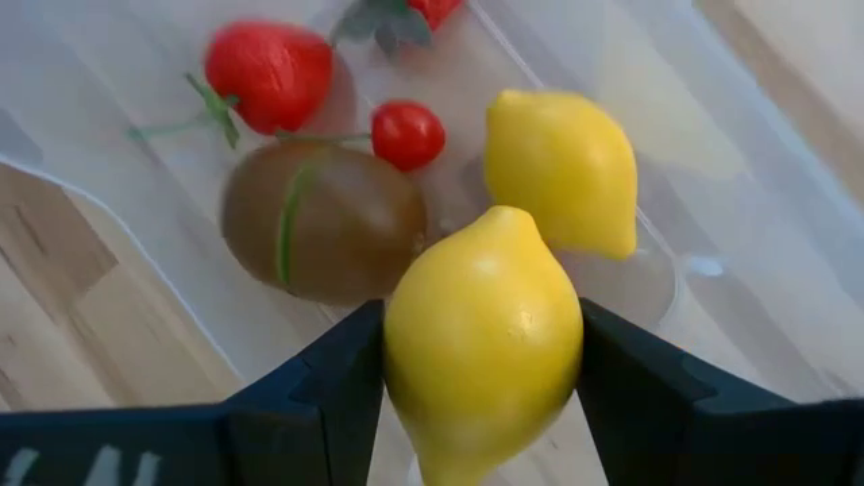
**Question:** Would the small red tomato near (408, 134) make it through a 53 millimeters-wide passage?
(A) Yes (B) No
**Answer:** (A) Yes

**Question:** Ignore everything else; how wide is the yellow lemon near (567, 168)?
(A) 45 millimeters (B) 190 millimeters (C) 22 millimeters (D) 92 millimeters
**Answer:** (A) 45 millimeters

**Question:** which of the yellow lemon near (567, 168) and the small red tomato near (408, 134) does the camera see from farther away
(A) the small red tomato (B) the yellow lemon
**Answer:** (A) the small red tomato

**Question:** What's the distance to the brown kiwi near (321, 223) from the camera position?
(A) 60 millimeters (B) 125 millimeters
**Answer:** (B) 125 millimeters

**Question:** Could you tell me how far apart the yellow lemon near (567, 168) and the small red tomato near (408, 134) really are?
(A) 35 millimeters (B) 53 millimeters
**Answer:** (B) 53 millimeters

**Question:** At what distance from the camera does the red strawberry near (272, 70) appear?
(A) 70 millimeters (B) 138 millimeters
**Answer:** (B) 138 millimeters

